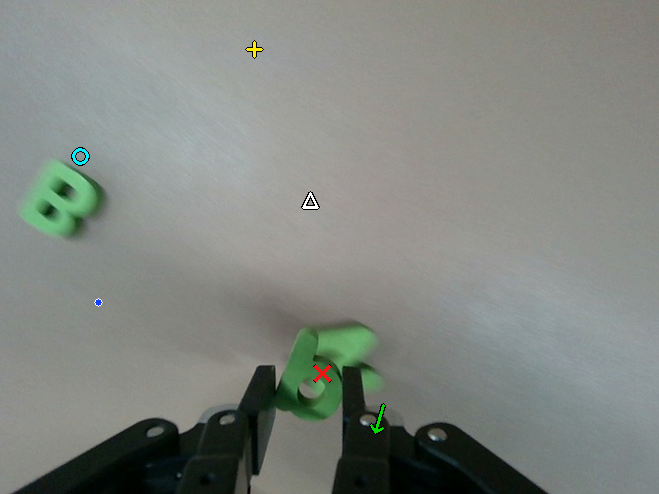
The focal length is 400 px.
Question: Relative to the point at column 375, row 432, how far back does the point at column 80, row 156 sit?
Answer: 7.1 cm.

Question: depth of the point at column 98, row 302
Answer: 18.7 cm.

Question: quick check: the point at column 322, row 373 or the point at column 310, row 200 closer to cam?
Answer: The point at column 322, row 373.

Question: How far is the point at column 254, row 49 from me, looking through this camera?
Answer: 18.4 cm.

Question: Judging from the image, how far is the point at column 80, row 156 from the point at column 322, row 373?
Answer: 14.8 cm.

